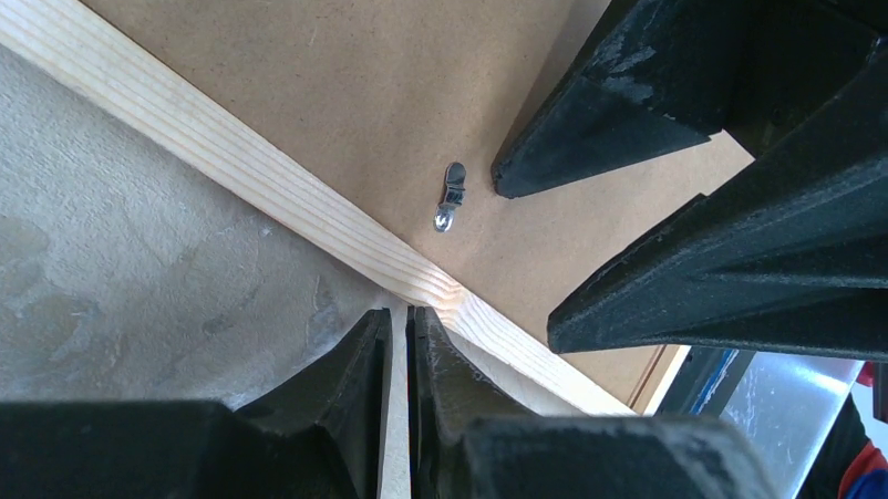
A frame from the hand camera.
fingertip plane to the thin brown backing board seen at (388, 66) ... 0.042 m
